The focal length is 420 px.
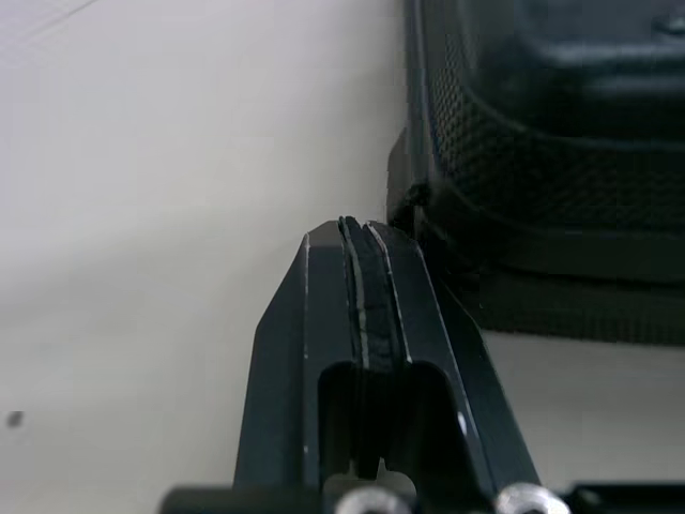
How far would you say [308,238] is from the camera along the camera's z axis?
74 mm

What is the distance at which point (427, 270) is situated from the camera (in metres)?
0.067

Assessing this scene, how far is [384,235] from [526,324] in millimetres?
33

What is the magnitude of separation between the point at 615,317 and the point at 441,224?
3.8 centimetres

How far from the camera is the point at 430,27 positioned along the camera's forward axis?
79 mm

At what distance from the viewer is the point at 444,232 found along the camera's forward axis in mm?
67

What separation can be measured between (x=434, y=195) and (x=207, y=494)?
0.052 m

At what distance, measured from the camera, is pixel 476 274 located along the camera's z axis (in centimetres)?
7.1

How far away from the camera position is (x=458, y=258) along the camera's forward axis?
0.227ft

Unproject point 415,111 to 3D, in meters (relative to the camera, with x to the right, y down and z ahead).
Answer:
(0.013, -0.026, 0.076)

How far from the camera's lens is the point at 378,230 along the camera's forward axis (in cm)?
7.7

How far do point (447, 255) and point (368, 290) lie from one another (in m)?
0.016

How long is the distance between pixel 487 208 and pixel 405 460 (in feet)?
0.128

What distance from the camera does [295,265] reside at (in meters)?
0.068

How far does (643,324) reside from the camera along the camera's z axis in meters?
0.076

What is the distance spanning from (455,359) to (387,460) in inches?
0.81

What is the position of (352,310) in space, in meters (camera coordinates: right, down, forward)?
(0.001, 0.008, 0.060)

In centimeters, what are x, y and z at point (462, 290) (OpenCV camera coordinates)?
(2.1, 0.6, 7.5)
